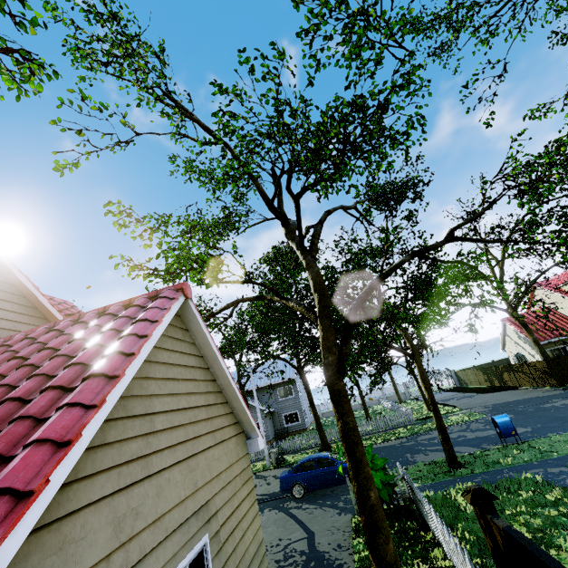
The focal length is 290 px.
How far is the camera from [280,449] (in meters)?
25.2

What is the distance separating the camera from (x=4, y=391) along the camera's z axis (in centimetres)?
375

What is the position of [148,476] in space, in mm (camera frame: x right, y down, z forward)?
(-1762, 2496, 3747)

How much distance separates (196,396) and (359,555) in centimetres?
639

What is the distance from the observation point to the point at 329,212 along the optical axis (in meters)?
9.54

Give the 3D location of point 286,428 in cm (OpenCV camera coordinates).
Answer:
(30, 1717, 3463)

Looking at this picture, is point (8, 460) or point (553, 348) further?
point (553, 348)

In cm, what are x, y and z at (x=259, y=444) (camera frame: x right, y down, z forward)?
(-63, 411, 743)

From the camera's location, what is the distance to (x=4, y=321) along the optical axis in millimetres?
7346

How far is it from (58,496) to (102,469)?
0.54m

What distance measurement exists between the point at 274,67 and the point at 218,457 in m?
7.67

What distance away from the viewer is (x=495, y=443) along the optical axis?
14173 millimetres

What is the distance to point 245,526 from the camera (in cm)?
593

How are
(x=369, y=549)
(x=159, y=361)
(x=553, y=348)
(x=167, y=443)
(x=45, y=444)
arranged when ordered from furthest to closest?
1. (x=553, y=348)
2. (x=369, y=549)
3. (x=159, y=361)
4. (x=167, y=443)
5. (x=45, y=444)

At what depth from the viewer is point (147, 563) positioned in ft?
10.9

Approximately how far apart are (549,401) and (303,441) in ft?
63.0

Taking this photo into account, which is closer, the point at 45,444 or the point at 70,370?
the point at 45,444

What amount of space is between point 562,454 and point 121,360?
609 inches

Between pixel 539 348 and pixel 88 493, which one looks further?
pixel 539 348

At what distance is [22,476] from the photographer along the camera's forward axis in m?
2.23

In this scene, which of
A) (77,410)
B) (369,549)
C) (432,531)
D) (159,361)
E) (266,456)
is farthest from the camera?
(266,456)

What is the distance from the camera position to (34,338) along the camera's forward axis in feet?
18.0

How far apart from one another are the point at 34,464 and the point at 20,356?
10.6 ft
